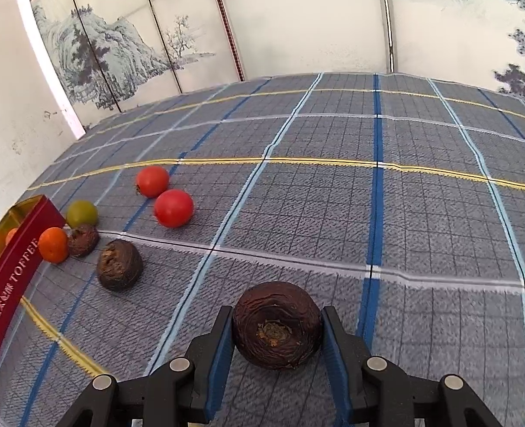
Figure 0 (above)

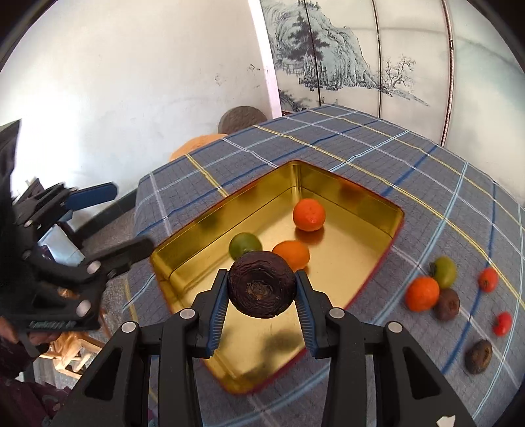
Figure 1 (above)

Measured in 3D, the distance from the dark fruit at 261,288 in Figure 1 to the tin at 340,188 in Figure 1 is 18.9 centimetres.
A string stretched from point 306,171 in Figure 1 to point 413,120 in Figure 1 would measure 88.6 centimetres.
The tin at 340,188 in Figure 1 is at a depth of 24.2 centimetres.
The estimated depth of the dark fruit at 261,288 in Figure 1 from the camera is 10.5 centimetres.
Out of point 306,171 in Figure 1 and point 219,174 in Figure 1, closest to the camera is point 306,171 in Figure 1.
